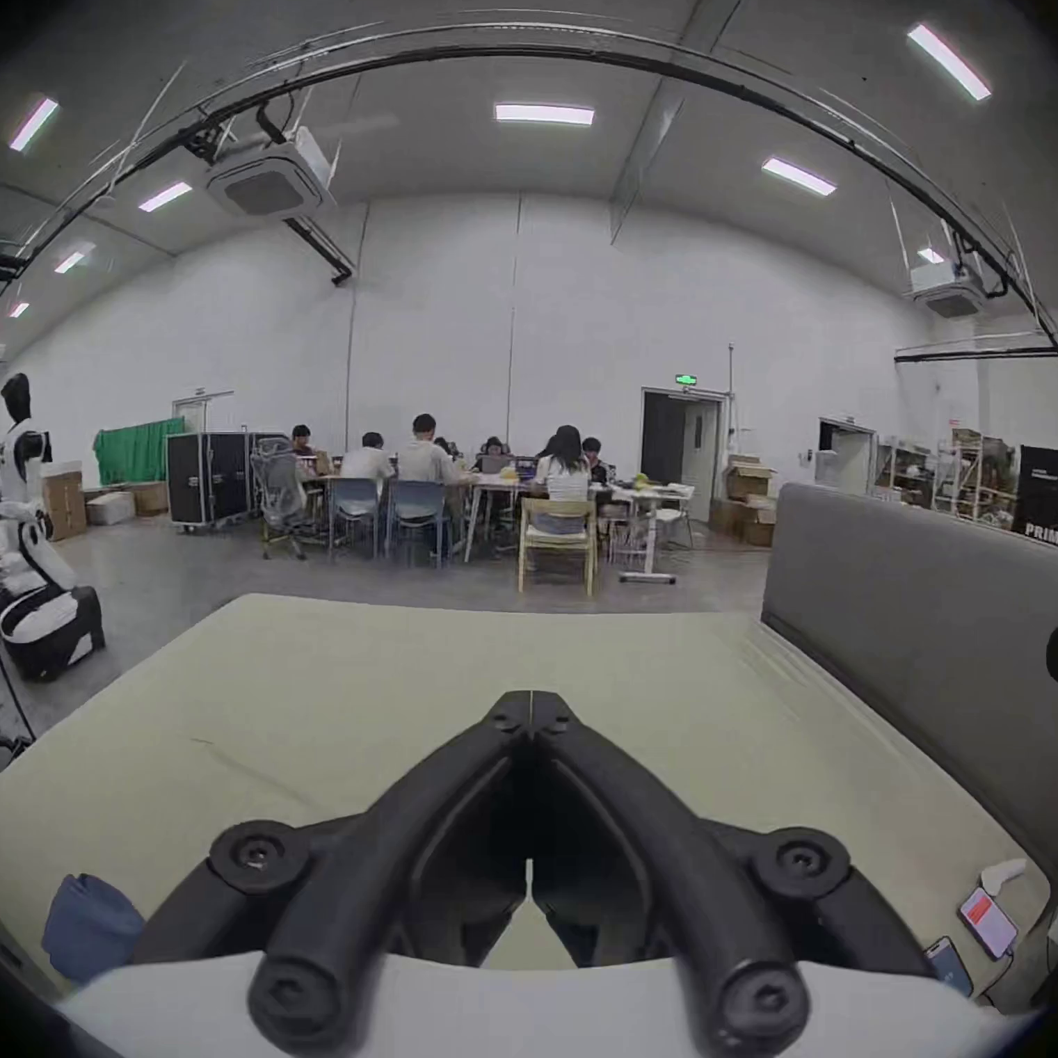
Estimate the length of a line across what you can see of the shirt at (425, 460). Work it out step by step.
True size ≈ 46.6 cm
Edges: (397, 459), (454, 463)
Size in pixels = √((454 - 397)² + (463 - 459)²) = 57 px
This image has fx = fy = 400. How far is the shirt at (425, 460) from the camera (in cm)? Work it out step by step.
Distance from the camera = focal length · true size / size in pixels = 400 · 46.6 / 57 = 327.0 cm
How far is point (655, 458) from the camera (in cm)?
663.0
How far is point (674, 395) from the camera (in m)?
5.83
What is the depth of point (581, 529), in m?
2.95
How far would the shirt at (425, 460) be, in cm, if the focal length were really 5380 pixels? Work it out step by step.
Distance from the camera = focal length · true size / size in pixels = 5380 · 46.6 / 57 = 4398.4 cm
